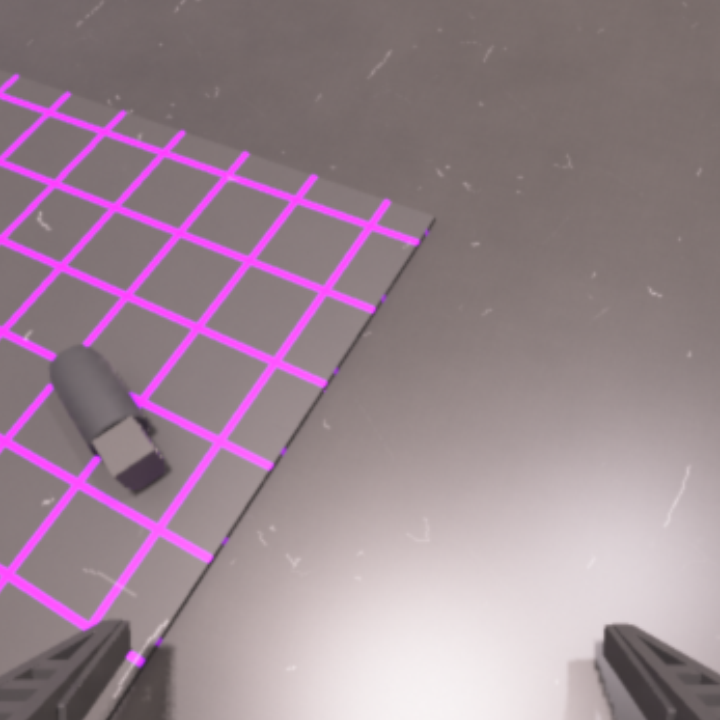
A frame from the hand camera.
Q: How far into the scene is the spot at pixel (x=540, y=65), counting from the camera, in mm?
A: That's 284 millimetres.
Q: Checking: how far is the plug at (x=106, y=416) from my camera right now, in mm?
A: Estimated at 194 millimetres.
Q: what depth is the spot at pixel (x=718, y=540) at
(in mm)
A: Close to 174 millimetres.
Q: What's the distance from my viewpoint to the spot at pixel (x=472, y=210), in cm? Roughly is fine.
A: Roughly 25 centimetres from the viewpoint.
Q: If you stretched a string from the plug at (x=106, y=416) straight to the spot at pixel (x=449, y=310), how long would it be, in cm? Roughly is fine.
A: About 11 centimetres apart.
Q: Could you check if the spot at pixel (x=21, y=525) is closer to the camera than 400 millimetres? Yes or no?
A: yes
